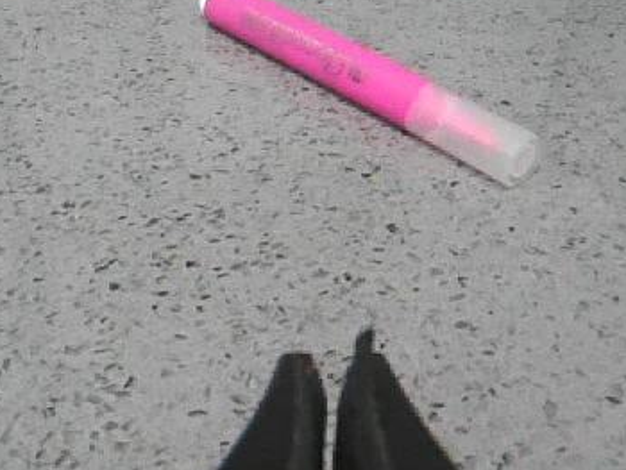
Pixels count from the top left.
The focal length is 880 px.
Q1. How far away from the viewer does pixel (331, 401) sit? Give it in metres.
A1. 0.163 metres

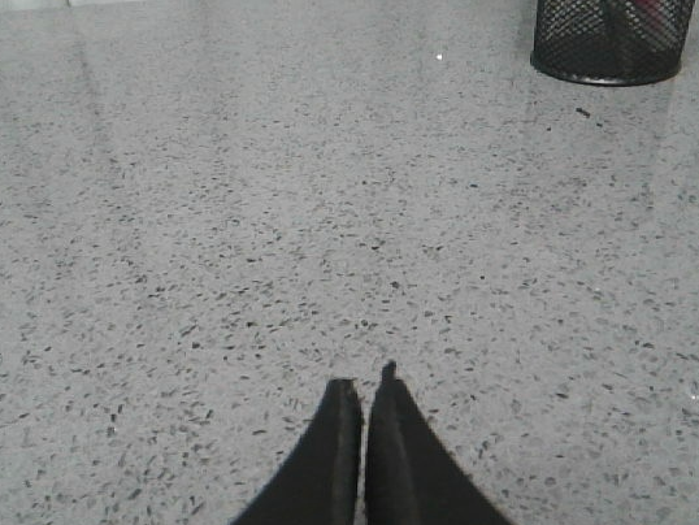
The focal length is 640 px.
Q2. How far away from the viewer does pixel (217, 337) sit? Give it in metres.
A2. 0.199 metres

